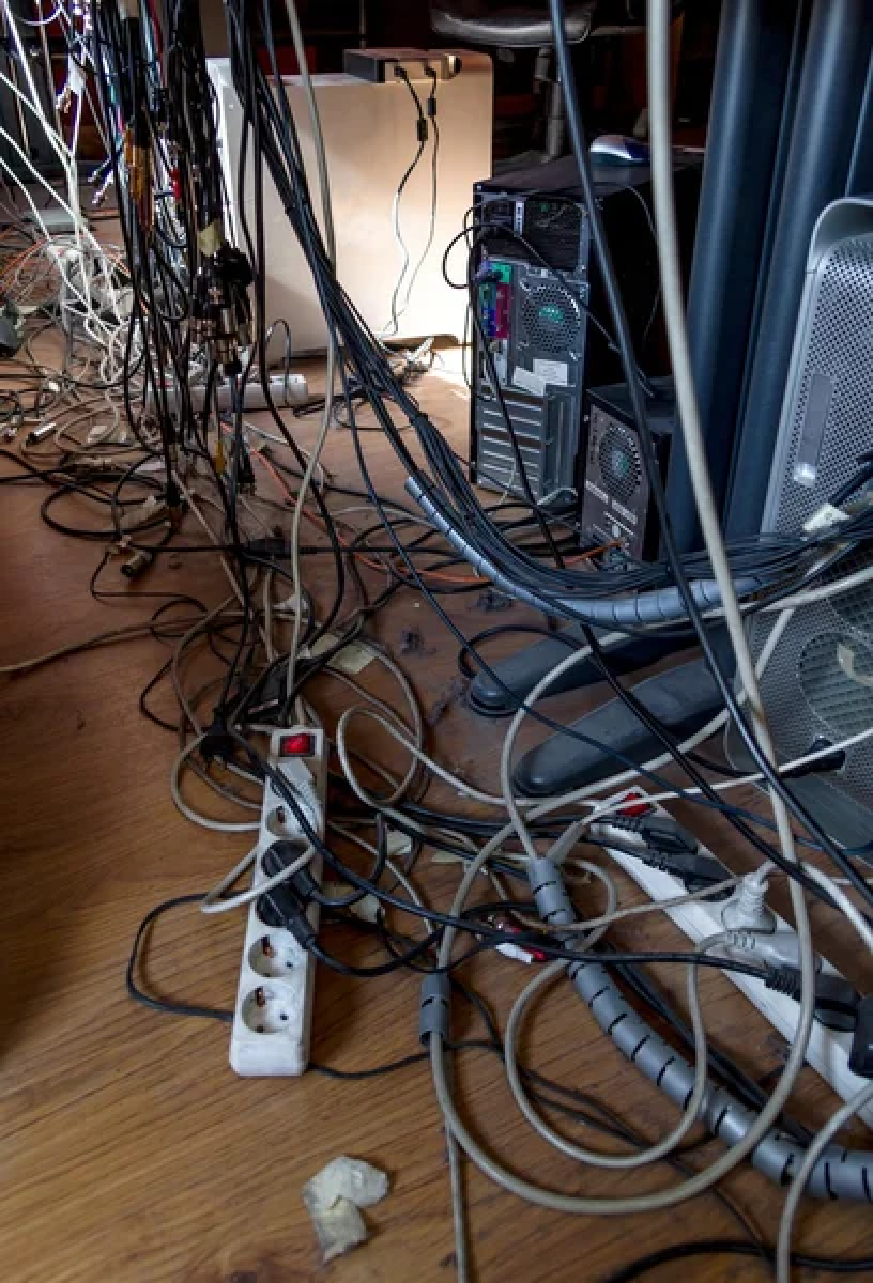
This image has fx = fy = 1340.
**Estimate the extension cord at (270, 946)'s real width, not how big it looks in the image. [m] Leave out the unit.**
0.052

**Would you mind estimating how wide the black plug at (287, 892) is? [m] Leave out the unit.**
0.047

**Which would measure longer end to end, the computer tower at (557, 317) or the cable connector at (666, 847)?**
computer tower

